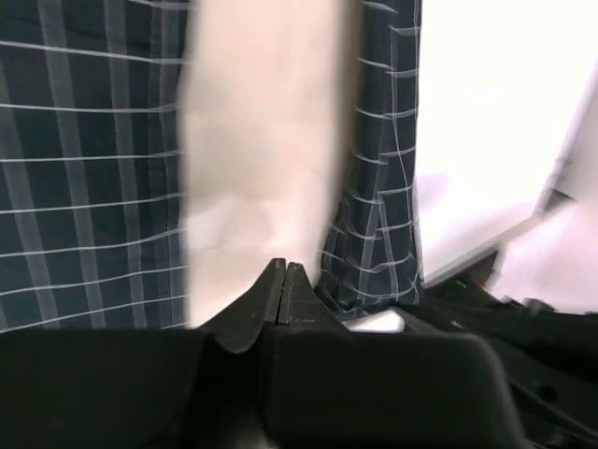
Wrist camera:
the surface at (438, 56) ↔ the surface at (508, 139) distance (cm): 19
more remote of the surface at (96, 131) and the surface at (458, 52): surface at (458, 52)
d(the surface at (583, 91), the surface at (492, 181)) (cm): 16
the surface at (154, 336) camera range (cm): 3
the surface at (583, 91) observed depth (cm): 46
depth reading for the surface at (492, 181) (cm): 46
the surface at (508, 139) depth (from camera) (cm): 43
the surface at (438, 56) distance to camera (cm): 30
